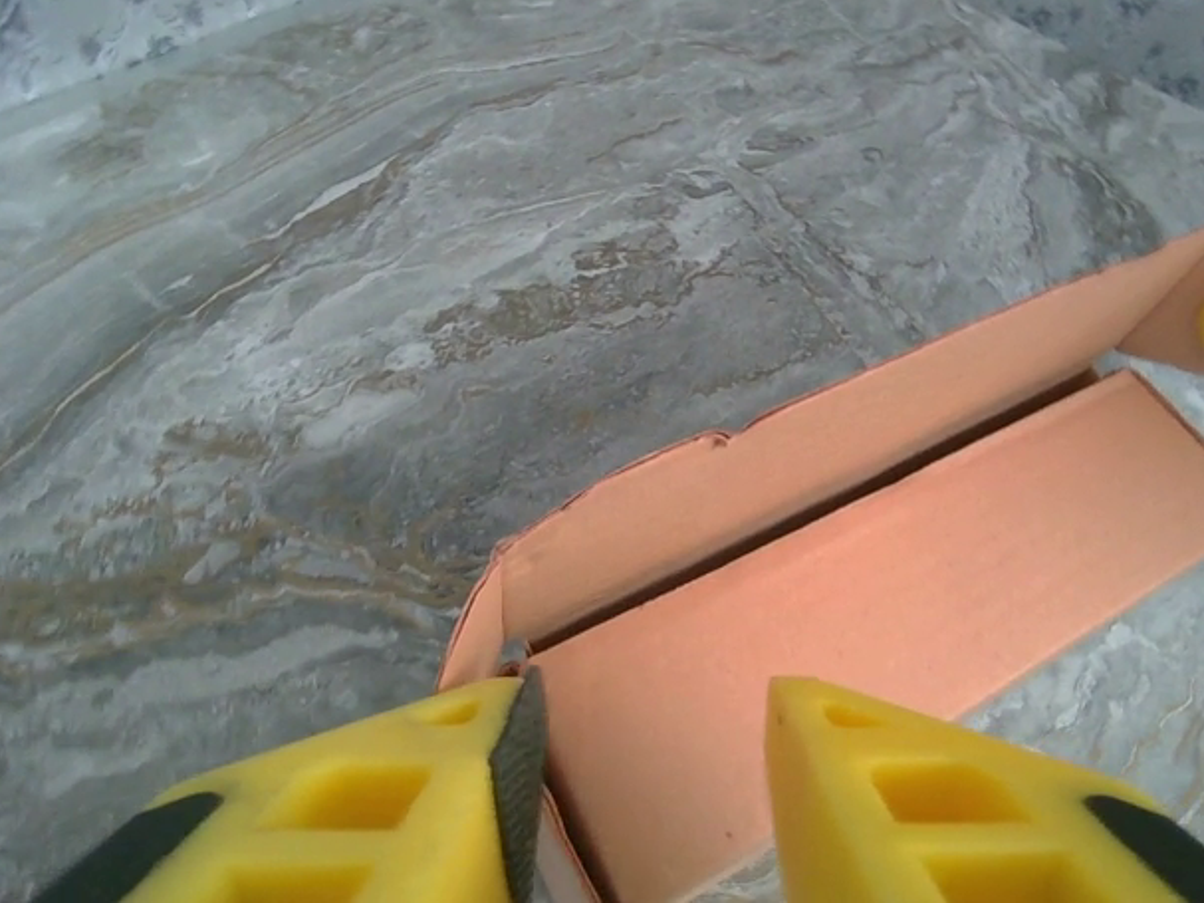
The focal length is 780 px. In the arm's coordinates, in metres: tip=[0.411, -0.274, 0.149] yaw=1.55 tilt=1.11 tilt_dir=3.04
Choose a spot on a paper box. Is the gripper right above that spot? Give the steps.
Paper box: pixel (927, 568)
Spot straight below the gripper: (622, 774)
Gap right in the picture: about 0.052 m
Gap up in the picture: about 0.034 m
Picture right, in the arm's axes = (cos(yaw), sin(yaw)) = (cos(1.55), sin(1.55)) = (0.021, 1.000)
Picture up, in the arm's axes = (-sin(yaw), cos(yaw)) = (-1.000, 0.021)
Move = gap right * picture right + gap up * picture up = 0.052 * (0.021, 1.000) + 0.034 * (-1.000, 0.021) = (-0.033, 0.053) m
Goal = tip + move = (0.411, -0.274) + (-0.033, 0.053) = (0.378, -0.221) m
Distance to move = sqrt((-0.033)^2 + 0.053^2) = 0.062 m
Lined up (within 0.02 m)? 0.062 >= 0.02, so no
